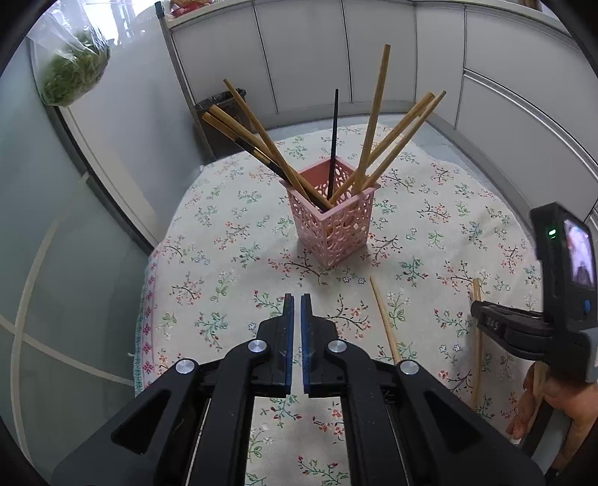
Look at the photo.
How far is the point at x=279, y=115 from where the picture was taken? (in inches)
42.5 inches
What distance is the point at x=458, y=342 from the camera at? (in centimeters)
19.5 centimeters
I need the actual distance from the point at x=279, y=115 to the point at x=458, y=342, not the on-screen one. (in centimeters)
122.0 centimeters
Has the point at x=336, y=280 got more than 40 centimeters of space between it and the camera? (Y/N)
N
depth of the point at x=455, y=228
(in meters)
0.282 meters
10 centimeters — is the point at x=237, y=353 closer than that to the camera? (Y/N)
Y
